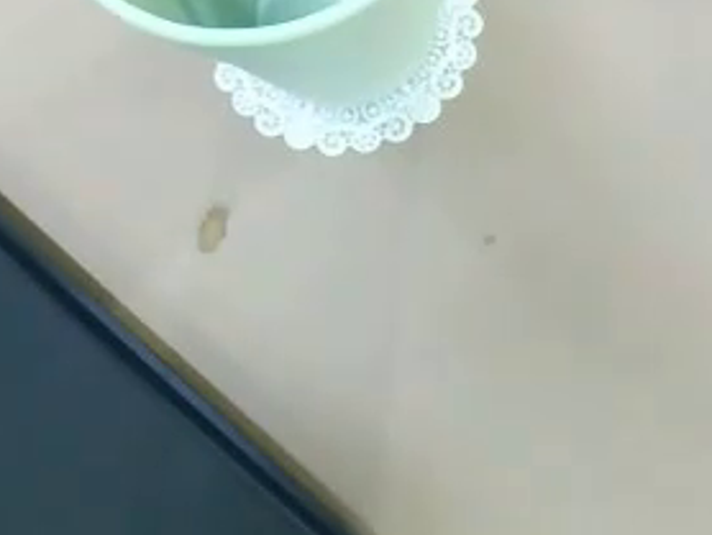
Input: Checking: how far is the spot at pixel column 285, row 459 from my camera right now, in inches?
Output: Depth: 13.0 inches.
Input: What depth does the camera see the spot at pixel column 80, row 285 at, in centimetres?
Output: Estimated at 32.8 centimetres.
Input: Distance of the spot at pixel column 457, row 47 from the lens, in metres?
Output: 0.319 metres, roughly.
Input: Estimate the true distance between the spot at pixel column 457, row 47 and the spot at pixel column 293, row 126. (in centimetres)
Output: They're about 6.4 centimetres apart.
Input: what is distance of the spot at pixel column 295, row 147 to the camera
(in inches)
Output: It's about 12.9 inches away.
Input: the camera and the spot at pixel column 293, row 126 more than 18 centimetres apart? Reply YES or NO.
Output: YES.
